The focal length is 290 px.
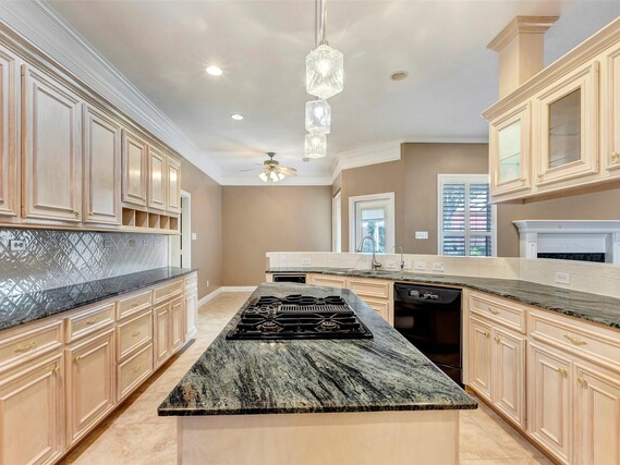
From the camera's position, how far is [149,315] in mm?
2536

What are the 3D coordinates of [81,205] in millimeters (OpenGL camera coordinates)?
(-1581, 188, -1988)

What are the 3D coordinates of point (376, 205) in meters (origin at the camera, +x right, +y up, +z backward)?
(1.13, 0.47, -5.05)

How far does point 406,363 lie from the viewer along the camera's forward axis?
937 millimetres

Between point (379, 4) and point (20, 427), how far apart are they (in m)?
3.09

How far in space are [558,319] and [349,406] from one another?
1.58m

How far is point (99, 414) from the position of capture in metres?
1.89

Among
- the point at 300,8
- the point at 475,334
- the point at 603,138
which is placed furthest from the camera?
the point at 475,334

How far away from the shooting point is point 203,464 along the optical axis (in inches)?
28.5

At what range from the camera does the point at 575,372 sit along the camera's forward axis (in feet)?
4.99

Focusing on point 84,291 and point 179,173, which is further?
point 179,173

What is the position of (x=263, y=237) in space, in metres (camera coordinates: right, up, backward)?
(-1.14, -0.13, -7.02)

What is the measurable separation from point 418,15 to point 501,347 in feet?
7.78

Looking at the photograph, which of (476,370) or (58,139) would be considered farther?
(476,370)

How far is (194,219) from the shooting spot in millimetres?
5098

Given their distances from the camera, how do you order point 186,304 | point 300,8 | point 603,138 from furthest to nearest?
point 186,304 > point 300,8 > point 603,138

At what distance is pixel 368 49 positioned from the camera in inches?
95.1

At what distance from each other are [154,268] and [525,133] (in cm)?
403

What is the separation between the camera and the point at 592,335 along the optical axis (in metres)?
1.46

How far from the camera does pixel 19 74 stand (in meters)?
1.54

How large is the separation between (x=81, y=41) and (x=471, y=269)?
3918 mm

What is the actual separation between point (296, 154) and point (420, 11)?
3588 millimetres

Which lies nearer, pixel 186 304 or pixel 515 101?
pixel 515 101
